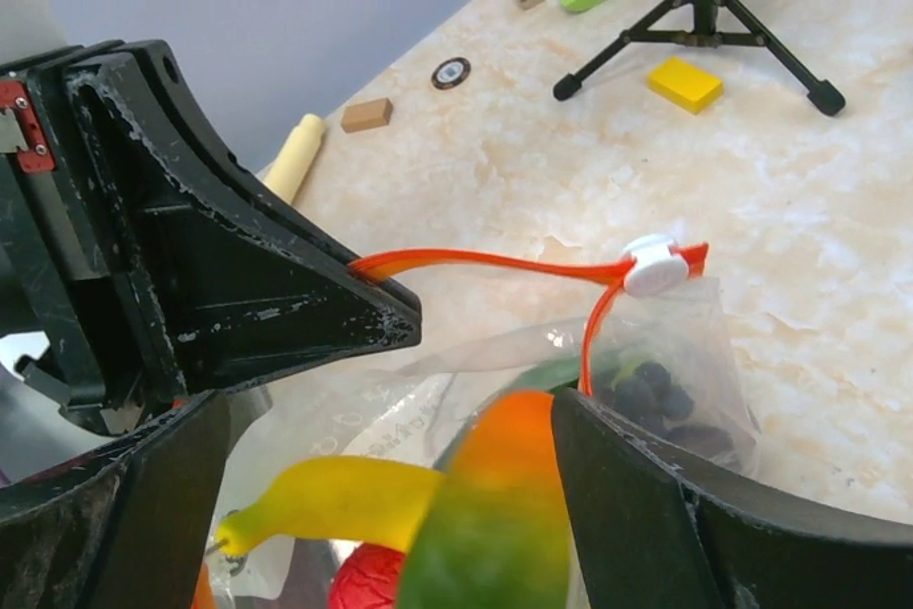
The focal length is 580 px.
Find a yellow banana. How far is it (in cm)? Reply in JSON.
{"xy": [353, 498], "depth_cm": 23.1}
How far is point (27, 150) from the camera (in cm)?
12.9
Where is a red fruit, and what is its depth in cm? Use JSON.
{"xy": [365, 584], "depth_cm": 24.9}
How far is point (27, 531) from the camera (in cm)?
6.7
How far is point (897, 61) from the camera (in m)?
0.37
